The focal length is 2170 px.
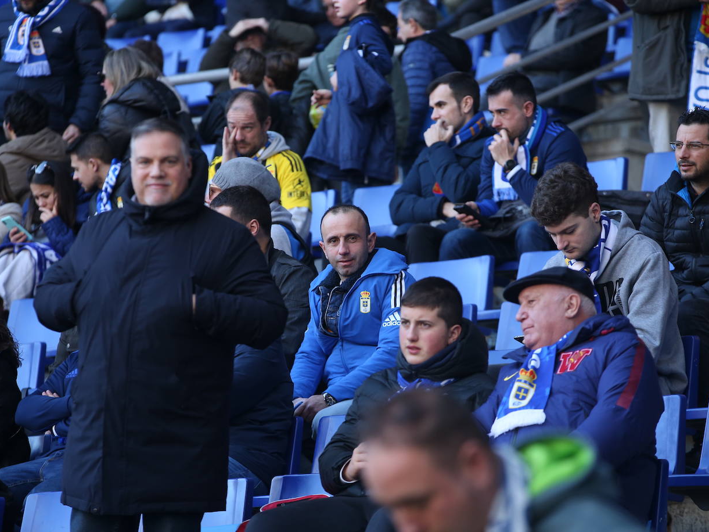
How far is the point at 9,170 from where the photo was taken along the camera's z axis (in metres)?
13.6

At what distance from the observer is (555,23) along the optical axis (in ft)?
52.1

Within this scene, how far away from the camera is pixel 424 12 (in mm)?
13718

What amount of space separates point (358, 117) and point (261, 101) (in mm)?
1290

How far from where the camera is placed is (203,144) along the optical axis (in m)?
15.3

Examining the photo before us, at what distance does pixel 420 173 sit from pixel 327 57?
237cm

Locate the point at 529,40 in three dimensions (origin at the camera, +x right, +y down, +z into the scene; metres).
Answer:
(1.35, -1.73, 16.70)

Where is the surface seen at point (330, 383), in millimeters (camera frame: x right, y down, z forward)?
(-99, 477, 8797)

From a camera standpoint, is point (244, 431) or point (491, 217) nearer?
point (244, 431)

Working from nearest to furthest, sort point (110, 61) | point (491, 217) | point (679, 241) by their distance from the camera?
point (679, 241) → point (491, 217) → point (110, 61)

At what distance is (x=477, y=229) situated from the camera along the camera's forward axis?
10.8 m

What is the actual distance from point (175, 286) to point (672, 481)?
1.95 m

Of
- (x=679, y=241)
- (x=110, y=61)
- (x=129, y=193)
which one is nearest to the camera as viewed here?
(x=129, y=193)

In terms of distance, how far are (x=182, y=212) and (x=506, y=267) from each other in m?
5.46

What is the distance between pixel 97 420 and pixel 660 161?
20.9ft

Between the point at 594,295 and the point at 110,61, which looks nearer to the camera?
the point at 594,295

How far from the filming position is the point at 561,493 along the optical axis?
296cm

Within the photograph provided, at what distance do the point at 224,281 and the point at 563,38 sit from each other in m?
10.3

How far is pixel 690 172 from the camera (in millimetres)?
8973

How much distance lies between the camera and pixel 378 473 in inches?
115

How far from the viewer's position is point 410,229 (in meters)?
11.1

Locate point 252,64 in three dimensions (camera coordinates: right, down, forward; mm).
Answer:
(-653, -1285, 13853)
